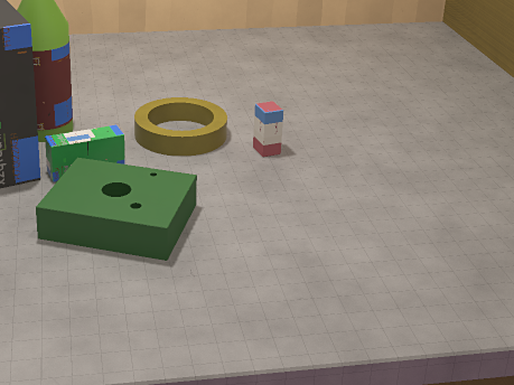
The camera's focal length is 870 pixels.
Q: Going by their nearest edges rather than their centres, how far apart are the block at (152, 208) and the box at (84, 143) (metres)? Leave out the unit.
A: 0.02
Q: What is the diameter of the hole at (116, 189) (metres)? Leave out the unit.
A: 0.03
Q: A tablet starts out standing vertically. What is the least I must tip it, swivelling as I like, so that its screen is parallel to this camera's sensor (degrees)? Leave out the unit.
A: 30
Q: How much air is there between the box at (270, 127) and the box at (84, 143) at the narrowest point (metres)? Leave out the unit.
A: 0.15
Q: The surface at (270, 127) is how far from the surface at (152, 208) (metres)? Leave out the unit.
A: 0.21
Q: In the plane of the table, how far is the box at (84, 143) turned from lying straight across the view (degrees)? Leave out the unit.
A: 27
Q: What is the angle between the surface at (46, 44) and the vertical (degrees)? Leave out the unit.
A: 0
